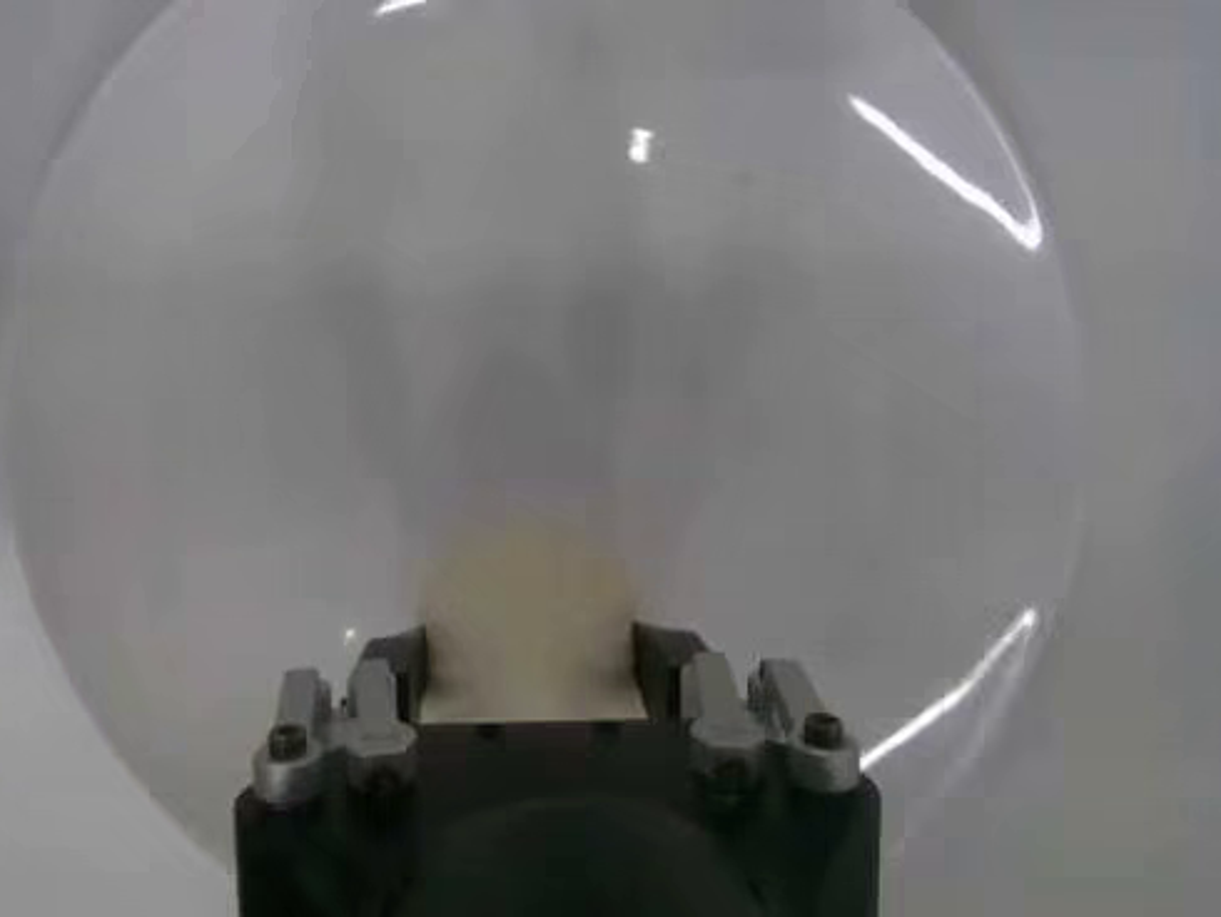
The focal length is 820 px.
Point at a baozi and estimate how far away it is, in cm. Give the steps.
Location: (532, 594)
Edges: (422, 622), (634, 617)
Apparent size = sqrt((634 - 422)^2 + (622 - 617)^2) = 212 px
True size ≈ 6.1 cm
Depth = focal length * true size / apparent size = 820 * 6.1 / 212 = 23.6 cm
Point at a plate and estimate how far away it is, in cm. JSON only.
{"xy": [532, 300], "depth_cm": 25.5}
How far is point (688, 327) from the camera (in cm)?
25.8
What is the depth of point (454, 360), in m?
0.253
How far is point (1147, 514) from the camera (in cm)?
27.1
